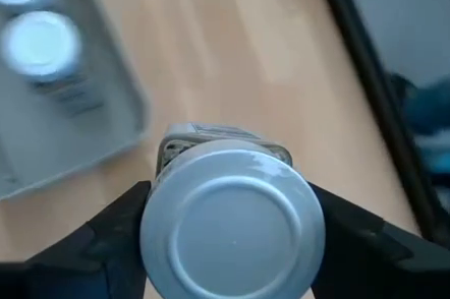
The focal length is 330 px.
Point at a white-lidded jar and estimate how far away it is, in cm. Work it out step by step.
Location: (233, 228)
Edge pixels: (141, 232), (324, 232)
Size in pixels = 324 - 141 = 183 px
True size ≈ 4.3 cm
Depth = focal length × true size / size in pixels = 330 × 4.3 / 183 = 7.8 cm
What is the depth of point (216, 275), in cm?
7.4
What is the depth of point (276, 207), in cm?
7.5
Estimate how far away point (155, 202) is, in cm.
7.4
